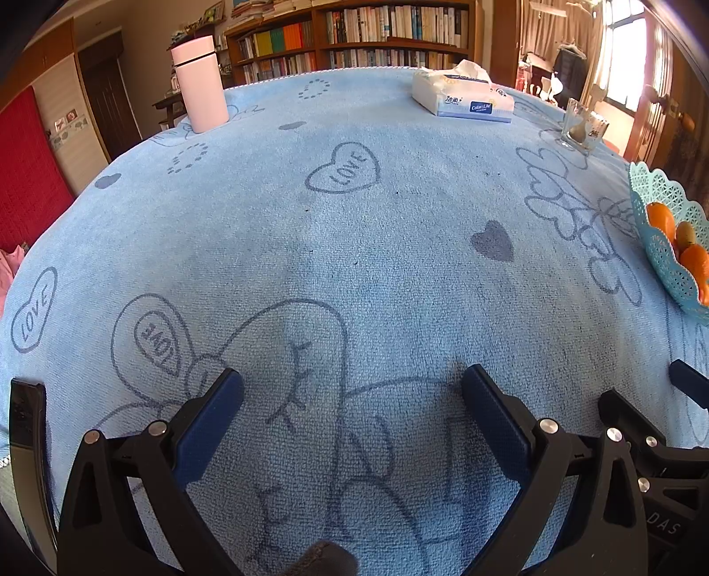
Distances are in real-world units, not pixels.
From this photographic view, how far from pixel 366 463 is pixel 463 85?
394 mm

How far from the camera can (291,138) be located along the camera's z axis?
0.802 ft

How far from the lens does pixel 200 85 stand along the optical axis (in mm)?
262

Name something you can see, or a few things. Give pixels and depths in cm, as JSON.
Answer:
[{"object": "pale pink cylindrical flask", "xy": [199, 84], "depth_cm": 26.0}]

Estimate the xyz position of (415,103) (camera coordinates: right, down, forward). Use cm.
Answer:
(9.2, -27.0, 31.3)

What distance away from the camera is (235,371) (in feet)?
0.334

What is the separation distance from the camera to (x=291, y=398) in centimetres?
10.5

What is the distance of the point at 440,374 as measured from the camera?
10.9 centimetres

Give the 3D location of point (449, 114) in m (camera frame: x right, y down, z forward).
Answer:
(0.124, -0.224, 0.276)

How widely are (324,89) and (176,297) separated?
1.302 feet

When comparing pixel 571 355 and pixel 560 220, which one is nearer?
pixel 571 355

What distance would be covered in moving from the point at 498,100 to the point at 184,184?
390 millimetres

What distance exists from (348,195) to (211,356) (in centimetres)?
13.7

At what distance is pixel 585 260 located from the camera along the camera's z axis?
0.141 m

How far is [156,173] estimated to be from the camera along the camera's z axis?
0.221 m

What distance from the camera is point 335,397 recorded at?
0.105 metres

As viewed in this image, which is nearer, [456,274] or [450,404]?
[450,404]

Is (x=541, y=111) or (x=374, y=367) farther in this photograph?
(x=541, y=111)
